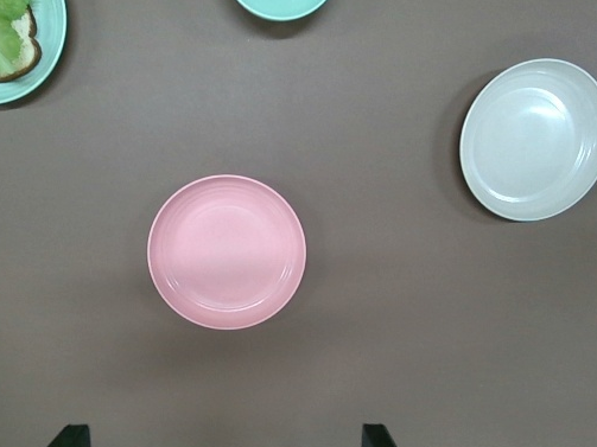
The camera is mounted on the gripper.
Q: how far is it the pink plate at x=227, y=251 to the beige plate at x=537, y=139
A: approx. 0.423 m
